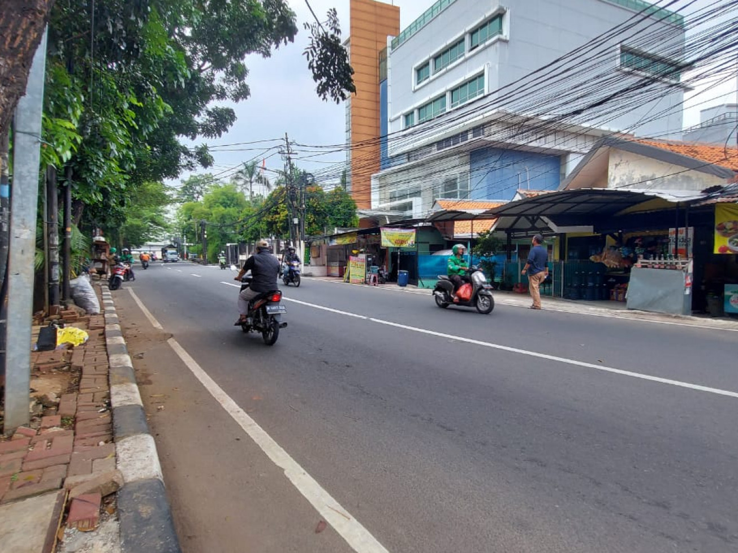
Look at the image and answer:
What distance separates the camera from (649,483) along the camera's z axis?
2.80 m

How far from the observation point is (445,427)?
145 inches

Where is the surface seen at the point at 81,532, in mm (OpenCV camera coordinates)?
(-1347, 1202, 2216)

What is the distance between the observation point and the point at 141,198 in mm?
26577

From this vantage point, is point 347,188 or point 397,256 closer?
point 397,256

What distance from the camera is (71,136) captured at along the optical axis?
14.5ft

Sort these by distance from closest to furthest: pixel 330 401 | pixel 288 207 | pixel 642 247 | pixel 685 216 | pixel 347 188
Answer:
pixel 330 401, pixel 685 216, pixel 642 247, pixel 288 207, pixel 347 188

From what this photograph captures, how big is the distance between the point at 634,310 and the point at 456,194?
73.9 feet

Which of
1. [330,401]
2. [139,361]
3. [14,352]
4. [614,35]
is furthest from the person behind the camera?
[614,35]

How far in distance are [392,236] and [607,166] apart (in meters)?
8.60

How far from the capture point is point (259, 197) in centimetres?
5270

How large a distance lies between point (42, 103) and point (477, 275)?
8.48m

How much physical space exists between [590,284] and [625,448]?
1207 cm

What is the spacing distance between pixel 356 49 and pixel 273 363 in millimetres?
51965

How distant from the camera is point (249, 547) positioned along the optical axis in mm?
2253

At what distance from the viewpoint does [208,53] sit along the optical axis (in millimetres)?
11691

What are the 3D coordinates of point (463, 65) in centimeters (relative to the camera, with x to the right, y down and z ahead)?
(693, -1547, 3421)

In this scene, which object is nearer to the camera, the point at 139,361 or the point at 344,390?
the point at 344,390

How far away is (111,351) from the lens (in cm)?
592

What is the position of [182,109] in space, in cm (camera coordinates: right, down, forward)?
(-516, -465, 1307)

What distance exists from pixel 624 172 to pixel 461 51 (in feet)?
76.9

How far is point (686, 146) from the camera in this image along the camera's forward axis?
15774 millimetres

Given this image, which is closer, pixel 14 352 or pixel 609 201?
pixel 14 352
